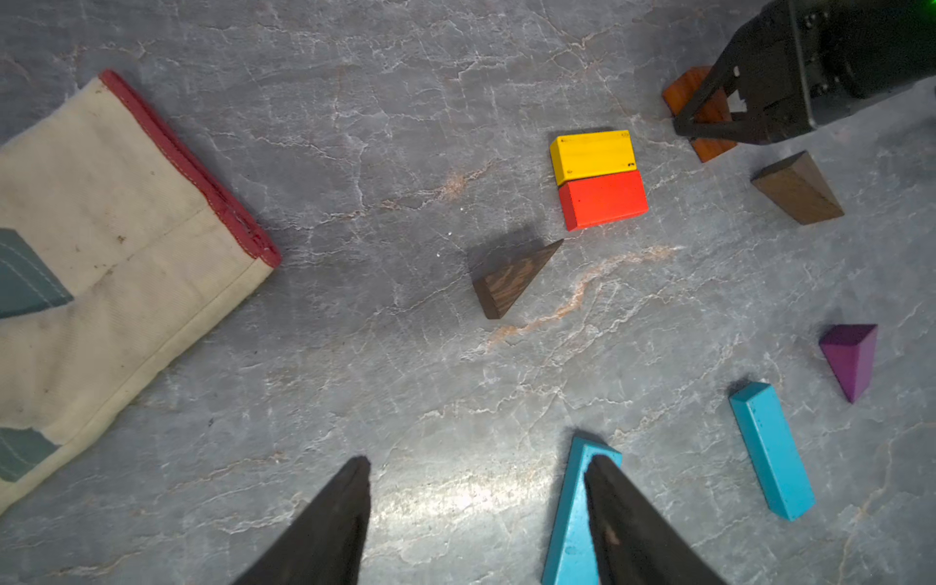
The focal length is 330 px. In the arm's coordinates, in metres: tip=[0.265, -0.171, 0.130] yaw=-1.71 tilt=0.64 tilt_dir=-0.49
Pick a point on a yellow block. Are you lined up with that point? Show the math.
Yellow block: at (586, 155)
Spot straight below the gripper: (427, 399)
Offset right in the image ≈ 0.108 m
Offset up in the image ≈ 0.154 m
Image right, in the arm's axes = (cos(yaw), sin(yaw)) = (cos(-1.71), sin(-1.71)) = (-0.139, -0.990)
Image up, in the arm's axes = (-sin(yaw), cos(yaw)) = (0.990, -0.139)
Move = offset right · image right + offset up · image up = 0.108 · (-0.139, -0.990) + 0.154 · (0.990, -0.139) = (0.137, -0.128) m
Goal = tip + move = (0.265, -0.171) + (0.137, -0.128) = (0.402, -0.299) m
Length of the move = √(0.137² + (-0.128)²) = 0.187 m
Lined up (within 0.02 m)? 0.187 ≥ 0.02, so no
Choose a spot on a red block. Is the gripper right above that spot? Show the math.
Red block: at (609, 198)
Spot straight below the gripper: (427, 399)
Offset right in the image ≈ 0.125 m
Offset up in the image ≈ 0.127 m
Image right, in the arm's axes = (cos(yaw), sin(yaw)) = (cos(-1.71), sin(-1.71)) = (-0.139, -0.990)
Image up, in the arm's axes = (-sin(yaw), cos(yaw)) = (0.990, -0.139)
Move = offset right · image right + offset up · image up = 0.125 · (-0.139, -0.990) + 0.127 · (0.990, -0.139) = (0.108, -0.141) m
Goal = tip + move = (0.265, -0.171) + (0.108, -0.141) = (0.373, -0.312) m
Length of the move = √(0.108² + (-0.141)²) = 0.178 m
Lined up (within 0.02 m)? 0.178 ≥ 0.02, so no
